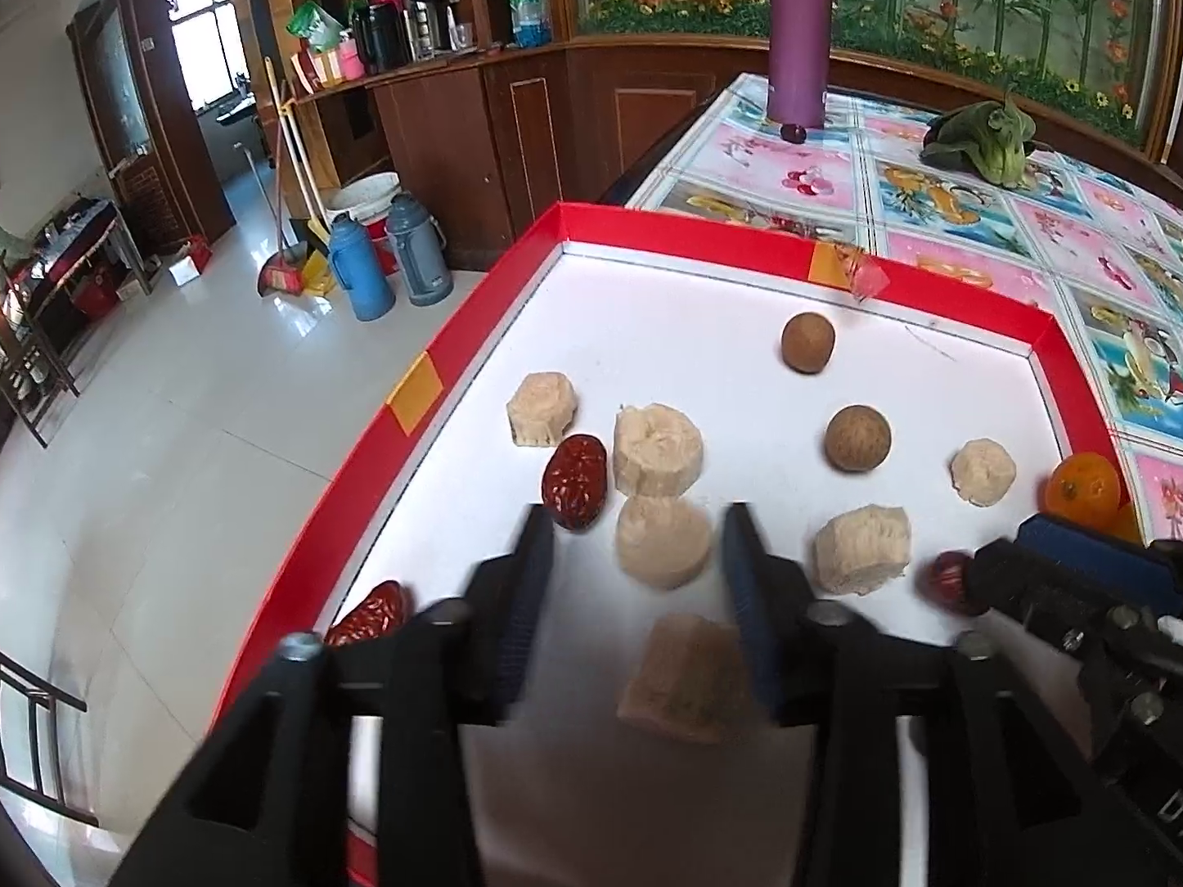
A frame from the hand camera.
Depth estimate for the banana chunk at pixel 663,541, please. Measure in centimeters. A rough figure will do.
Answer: About 13cm.
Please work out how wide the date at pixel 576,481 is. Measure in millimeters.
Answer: About 19mm.
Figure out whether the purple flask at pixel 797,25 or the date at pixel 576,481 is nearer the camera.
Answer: The date.
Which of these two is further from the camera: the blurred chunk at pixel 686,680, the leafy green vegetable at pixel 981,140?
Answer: The leafy green vegetable.
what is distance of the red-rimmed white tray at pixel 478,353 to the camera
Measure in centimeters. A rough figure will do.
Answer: About 19cm.
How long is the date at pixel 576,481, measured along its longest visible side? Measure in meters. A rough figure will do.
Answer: About 0.03m.
